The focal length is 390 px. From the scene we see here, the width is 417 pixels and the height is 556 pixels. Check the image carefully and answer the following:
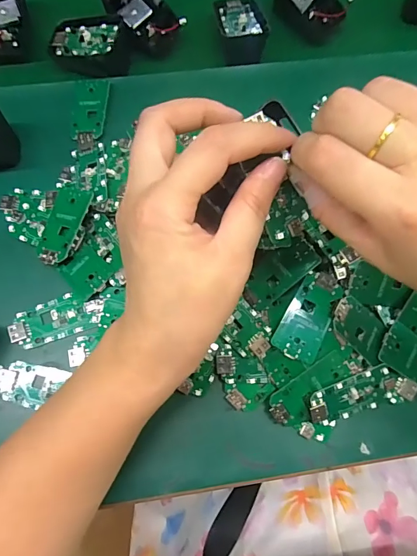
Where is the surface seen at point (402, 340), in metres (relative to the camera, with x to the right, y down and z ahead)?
(0.140, 0.045, 0.281)

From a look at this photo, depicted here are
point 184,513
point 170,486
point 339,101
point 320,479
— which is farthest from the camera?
point 184,513

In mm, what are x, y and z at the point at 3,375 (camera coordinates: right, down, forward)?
(-149, 71, 283)

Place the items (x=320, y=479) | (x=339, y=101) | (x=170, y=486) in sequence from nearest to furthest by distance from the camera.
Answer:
(x=339, y=101)
(x=170, y=486)
(x=320, y=479)

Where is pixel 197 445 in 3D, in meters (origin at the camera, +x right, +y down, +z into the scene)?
(-0.008, 0.121, 0.278)

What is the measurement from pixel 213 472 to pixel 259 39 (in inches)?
14.09

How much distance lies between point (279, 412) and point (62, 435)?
0.491 feet

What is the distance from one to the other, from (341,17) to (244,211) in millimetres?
309

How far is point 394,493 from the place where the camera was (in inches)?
11.86

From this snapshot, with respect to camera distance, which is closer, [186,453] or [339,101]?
[339,101]

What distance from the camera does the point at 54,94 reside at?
1.132 feet

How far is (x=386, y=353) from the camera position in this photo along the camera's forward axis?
10.87 inches

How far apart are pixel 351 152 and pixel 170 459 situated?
0.757 feet

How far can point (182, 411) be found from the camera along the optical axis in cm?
27.9

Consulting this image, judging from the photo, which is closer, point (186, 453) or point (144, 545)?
point (186, 453)

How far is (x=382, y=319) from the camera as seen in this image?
28.8 cm

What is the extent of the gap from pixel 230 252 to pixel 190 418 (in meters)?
0.159

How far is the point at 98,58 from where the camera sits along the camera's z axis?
337 mm

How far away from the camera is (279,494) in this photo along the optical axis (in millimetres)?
327

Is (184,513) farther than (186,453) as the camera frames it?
Yes

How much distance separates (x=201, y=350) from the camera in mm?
181

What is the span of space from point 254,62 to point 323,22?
0.295ft

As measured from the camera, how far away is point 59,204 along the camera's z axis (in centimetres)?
30.5
